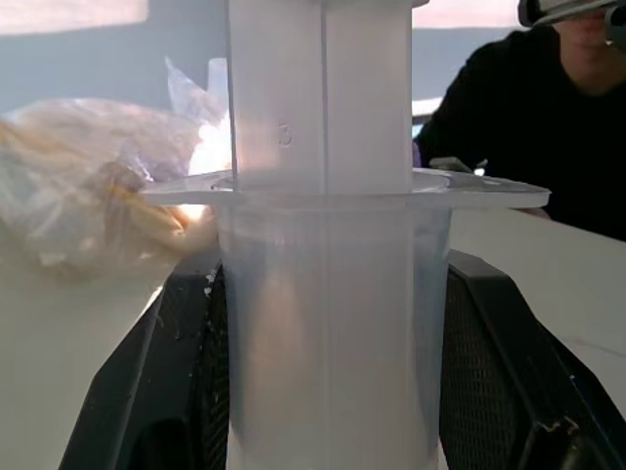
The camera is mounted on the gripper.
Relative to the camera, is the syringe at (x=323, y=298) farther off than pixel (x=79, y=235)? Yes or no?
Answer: No
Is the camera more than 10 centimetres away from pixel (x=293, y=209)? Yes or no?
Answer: No
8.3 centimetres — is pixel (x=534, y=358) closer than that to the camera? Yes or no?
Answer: Yes
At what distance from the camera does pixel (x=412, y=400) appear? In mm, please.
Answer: 84 millimetres.
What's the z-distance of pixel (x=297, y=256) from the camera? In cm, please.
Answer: Its depth is about 7.7 centimetres.
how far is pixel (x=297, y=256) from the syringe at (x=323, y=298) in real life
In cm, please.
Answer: roughly 0.7 centimetres
